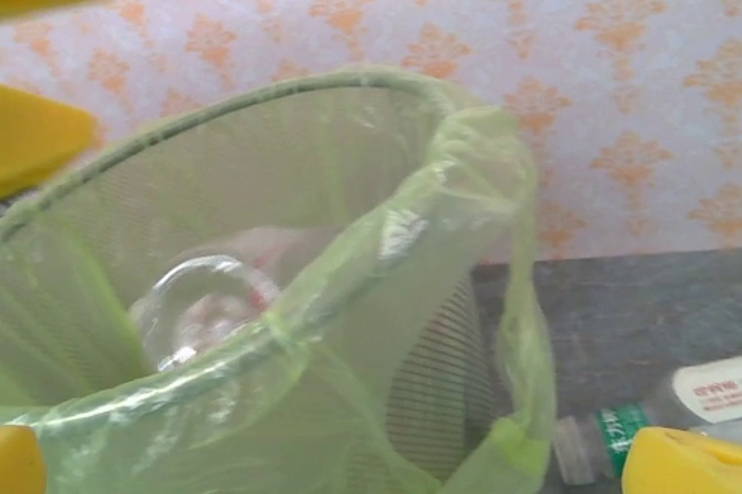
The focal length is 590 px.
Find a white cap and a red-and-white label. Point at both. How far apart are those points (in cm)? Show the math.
White cap: pixel (574, 460), depth ≈ 36.0 cm
Red-and-white label: pixel (738, 388), depth ≈ 33.3 cm
Gap in the image plane ≈ 9.8 cm
Depth gap = 36.0 − 33.3 = 2.7 cm
Total distance = √(gap in the image plane² + depth gap²) = √(9.8² + 2.7²) = 10.2 cm
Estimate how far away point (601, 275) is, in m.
0.537
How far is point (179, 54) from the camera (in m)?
0.594
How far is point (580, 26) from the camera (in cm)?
45.2
